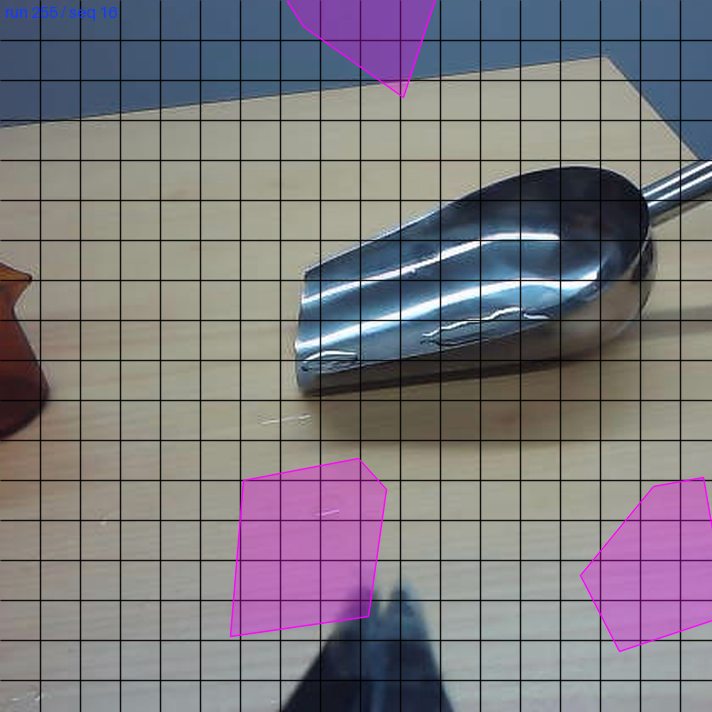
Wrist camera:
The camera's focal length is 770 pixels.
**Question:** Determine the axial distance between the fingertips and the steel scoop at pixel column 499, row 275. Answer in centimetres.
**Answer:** 25.0 centimetres.

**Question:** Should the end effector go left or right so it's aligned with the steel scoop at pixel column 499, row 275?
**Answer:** Right.

